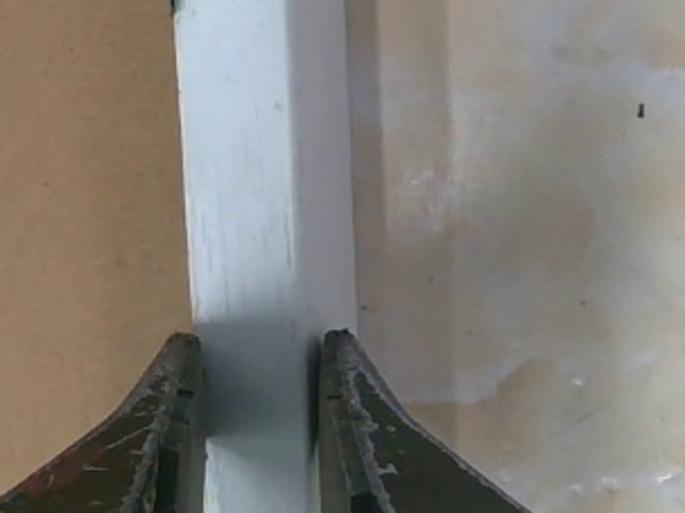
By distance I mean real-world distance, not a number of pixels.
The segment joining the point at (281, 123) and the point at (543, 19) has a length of 4.4 cm.
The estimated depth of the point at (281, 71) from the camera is 13.6 cm.
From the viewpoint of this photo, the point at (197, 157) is 14.0 cm away.
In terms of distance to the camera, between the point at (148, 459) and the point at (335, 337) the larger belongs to the point at (335, 337).
